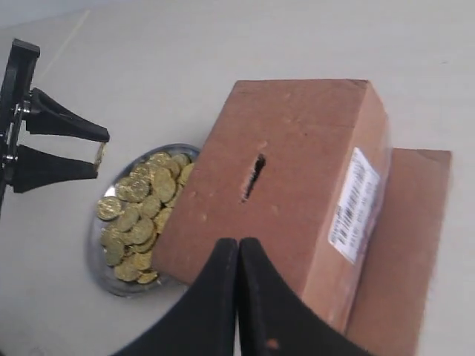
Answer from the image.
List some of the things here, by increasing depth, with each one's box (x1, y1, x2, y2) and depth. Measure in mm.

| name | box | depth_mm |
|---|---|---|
| brown cardboard box | [154, 79, 390, 331] | 277 |
| brown cardboard box | [346, 149, 451, 356] | 290 |

